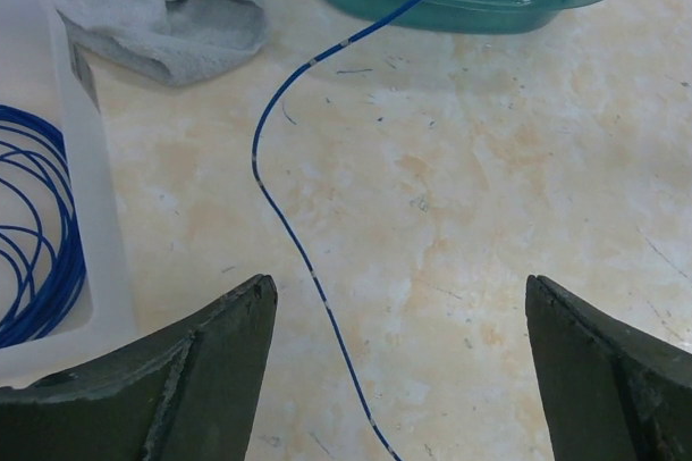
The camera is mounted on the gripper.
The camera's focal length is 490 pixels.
[request] Which way is the blue coil at <42, 304> from the fingertips, left or right, and how far?
[reply] 17.0 centimeters to the left
[request] Does the end effector have to travel left to line up with the grey cloth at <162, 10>? Write 1 for yes and 0 for no.
[reply] 1
